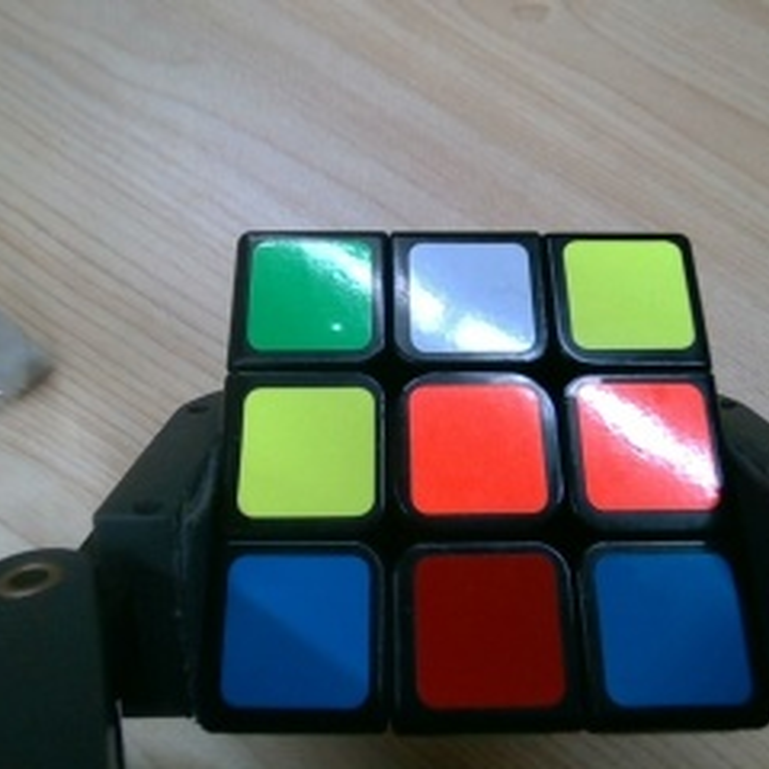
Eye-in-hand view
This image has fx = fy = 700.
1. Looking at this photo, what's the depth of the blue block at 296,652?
approx. 6.7cm
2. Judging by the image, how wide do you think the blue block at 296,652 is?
approx. 1.4cm
